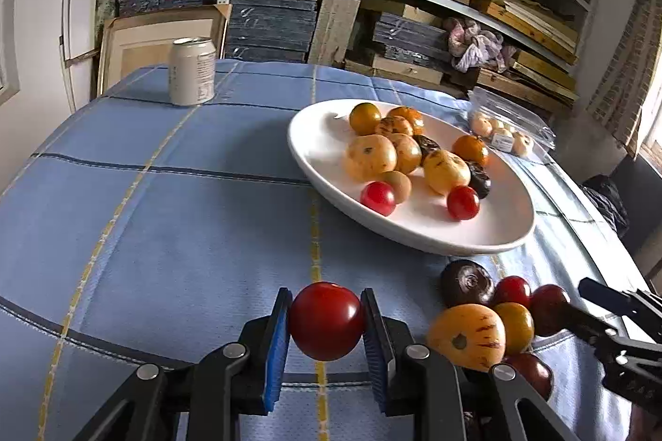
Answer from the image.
- the red cherry tomato @ column 326, row 320 width across: 3.0 cm.
- the drink can camera range: 28.5 cm.
- distance the red cherry tomato @ column 326, row 320 to the drink can @ column 192, row 56: 34.3 cm.
